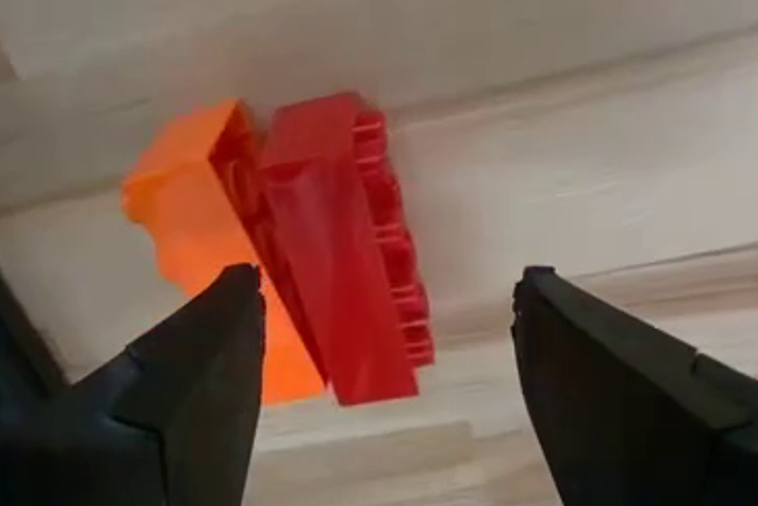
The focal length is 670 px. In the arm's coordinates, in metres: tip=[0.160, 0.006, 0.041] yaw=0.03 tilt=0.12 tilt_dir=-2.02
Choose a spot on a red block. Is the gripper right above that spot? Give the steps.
Red block: pixel (327, 172)
Where the gripper would land: (389, 227)
Gap right in the picture ~ -0.012 m
Gap up in the picture ~ 0.013 m
Picture right, in the arm's axes = (cos(yaw), sin(yaw)) = (cos(0.03), sin(0.03)) = (1.000, 0.030)
Picture up, in the arm's axes = (-sin(yaw), cos(yaw)) = (-0.030, 1.000)
Move = gap right * picture right + gap up * picture up = -0.012 * (1.000, 0.030) + 0.013 * (-0.030, 1.000) = (-0.012, 0.013) m
Goal = tip + move = (0.160, 0.006) + (-0.012, 0.013) = (0.148, 0.019) m
Length of the move = sqrt((-0.012)**2 + 0.013**2) = 0.018 m
Lined up (within 0.02 m)? 0.018 < 0.02, so yes
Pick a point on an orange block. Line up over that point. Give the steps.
Orange block: pixel (193, 195)
Where the gripper would land: (389, 227)
Gap right in the picture ~ -0.038 m
Gap up in the picture ~ 0.006 m
Picture right, in the arm's axes = (cos(yaw), sin(yaw)) = (cos(0.03), sin(0.03)) = (1.000, 0.030)
Picture up, in the arm's axes = (-sin(yaw), cos(yaw)) = (-0.030, 1.000)
Move = gap right * picture right + gap up * picture up = -0.038 * (1.000, 0.030) + 0.006 * (-0.030, 1.000) = (-0.038, 0.005) m
Goal = tip + move = (0.160, 0.006) + (-0.038, 0.005) = (0.122, 0.011) m
Length of the move = sqrt((-0.038)**2 + 0.005**2) = 0.038 m
Already lined up (within 0.02 m)? 0.038 >= 0.02, so no
